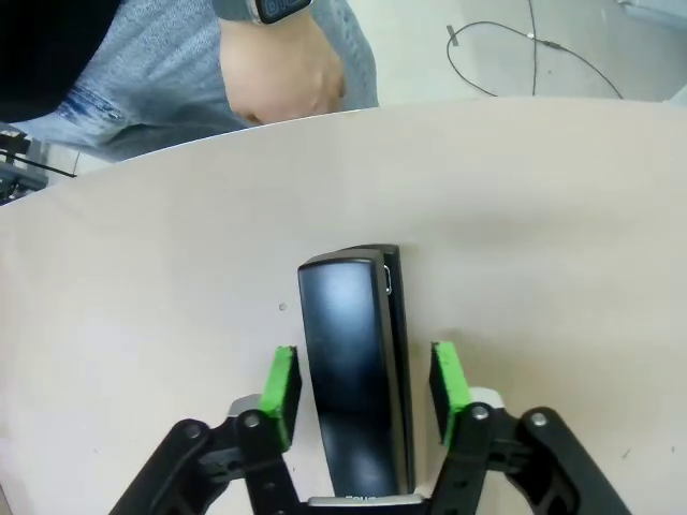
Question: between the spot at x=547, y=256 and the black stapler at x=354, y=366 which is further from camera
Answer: spot at x=547, y=256

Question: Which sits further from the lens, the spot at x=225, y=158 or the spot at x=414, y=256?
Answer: spot at x=225, y=158

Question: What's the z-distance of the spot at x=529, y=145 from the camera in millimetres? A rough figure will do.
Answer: 162

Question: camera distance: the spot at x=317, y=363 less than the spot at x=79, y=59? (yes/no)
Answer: Yes

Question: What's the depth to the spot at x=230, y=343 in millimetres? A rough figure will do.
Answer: 194

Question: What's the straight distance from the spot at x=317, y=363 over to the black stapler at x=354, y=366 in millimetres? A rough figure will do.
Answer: 14

